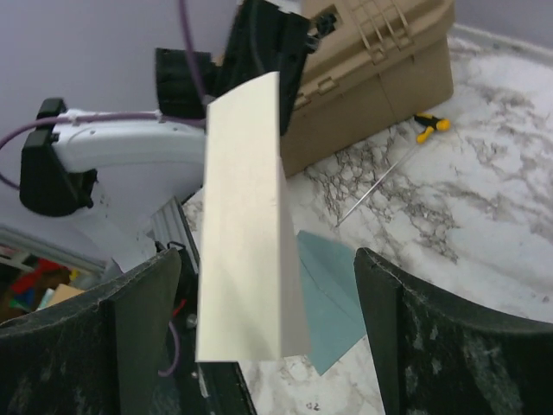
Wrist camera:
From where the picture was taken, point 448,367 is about 6.6 cm away.
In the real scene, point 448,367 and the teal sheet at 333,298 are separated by 50.0 cm, point to point.
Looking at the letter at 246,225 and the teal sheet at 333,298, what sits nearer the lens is the letter.
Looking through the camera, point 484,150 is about 53.0 cm away.
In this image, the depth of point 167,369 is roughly 65.9 cm.
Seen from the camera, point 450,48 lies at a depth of 66.6 cm.
